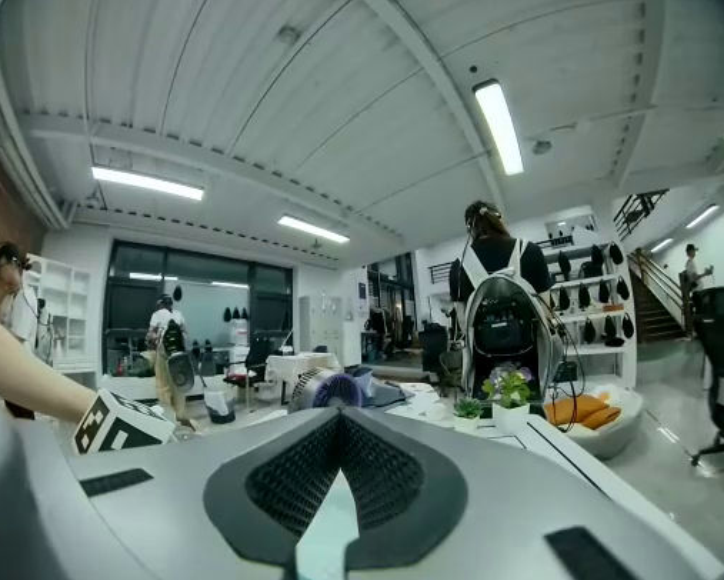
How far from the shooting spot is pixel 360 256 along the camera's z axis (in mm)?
4539

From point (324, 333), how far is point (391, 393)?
318.1 cm

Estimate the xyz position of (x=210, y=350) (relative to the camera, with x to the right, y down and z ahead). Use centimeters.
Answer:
(-255.2, 101.4, 306.3)

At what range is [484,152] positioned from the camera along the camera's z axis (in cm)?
180.4

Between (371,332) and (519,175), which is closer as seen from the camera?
(519,175)

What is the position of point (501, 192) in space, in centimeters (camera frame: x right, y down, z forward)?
(197.0, -137.9, 264.5)

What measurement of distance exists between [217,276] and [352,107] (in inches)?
134.30

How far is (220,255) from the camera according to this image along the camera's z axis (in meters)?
3.455

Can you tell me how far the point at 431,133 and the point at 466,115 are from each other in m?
0.429

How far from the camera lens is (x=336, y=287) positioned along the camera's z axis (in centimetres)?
470.9

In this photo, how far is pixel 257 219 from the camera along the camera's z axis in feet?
10.046

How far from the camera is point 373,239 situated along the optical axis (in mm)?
4018

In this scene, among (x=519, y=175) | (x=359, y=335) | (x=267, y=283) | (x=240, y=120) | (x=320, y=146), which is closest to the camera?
(x=240, y=120)

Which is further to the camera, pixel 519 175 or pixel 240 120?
pixel 519 175

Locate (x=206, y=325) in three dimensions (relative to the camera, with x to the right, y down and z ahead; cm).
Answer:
(-266.5, 58.2, 313.8)

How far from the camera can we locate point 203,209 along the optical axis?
8.303 feet

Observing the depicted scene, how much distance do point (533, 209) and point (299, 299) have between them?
4.423m

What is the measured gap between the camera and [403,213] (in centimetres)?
328.3

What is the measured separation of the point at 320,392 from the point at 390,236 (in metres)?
3.661

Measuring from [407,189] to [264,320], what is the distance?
11.020 ft

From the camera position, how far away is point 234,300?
3.580 metres

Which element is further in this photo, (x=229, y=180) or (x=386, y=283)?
(x=386, y=283)

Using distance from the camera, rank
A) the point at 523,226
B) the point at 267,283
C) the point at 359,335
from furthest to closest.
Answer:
1. the point at 523,226
2. the point at 359,335
3. the point at 267,283
